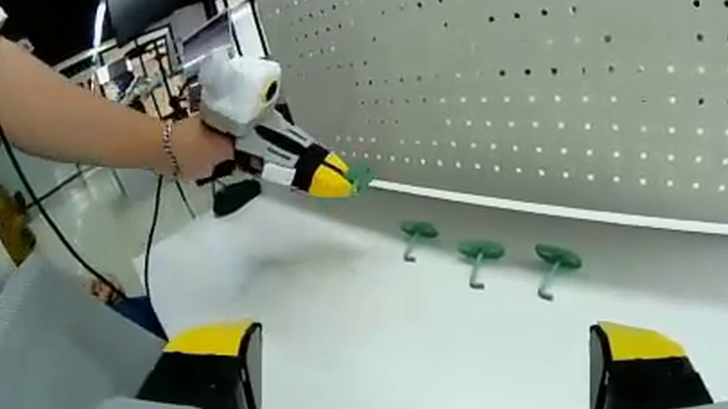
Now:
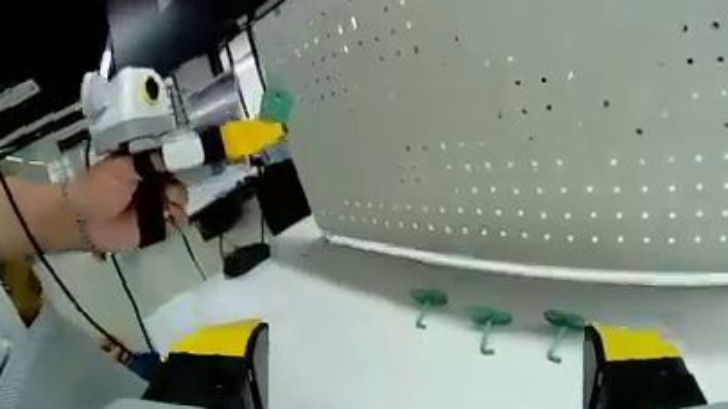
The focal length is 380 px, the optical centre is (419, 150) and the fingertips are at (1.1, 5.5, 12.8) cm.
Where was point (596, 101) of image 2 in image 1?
[597, 38]
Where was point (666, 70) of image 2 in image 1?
[670, 12]
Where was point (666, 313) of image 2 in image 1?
[662, 256]
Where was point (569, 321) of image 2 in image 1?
[562, 258]
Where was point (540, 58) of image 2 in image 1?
out of view
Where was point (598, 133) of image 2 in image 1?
[598, 69]
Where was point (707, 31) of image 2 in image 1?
out of view
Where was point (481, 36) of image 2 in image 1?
out of view
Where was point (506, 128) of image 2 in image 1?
[504, 64]
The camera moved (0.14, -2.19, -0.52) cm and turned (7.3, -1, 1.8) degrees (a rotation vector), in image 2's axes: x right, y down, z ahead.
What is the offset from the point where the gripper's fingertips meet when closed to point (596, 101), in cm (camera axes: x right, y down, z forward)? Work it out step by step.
Match in image 1: (597, 38)
Lens distortion: too large to triangulate
Depth ≈ 29.3 cm
Right of the camera ≈ 14.9 cm
Down from the camera ≈ -4.1 cm
From the fingertips = (right, down, depth) - fingertips = (14.9, -4.1, 29.3) - (1.1, 5.5, 12.8) = (13.8, -9.6, 16.5) cm
Between the fingers? no
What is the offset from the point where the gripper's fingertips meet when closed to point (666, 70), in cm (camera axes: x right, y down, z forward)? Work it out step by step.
Match in image 1: (670, 12)
Lens distortion: too large to triangulate
Depth ≈ 24.7 cm
Right of the camera ≈ 19.3 cm
Down from the camera ≈ -6.2 cm
From the fingertips = (right, down, depth) - fingertips = (19.3, -6.2, 24.7) - (1.1, 5.5, 12.8) = (18.2, -11.7, 11.9) cm
Between the fingers? no
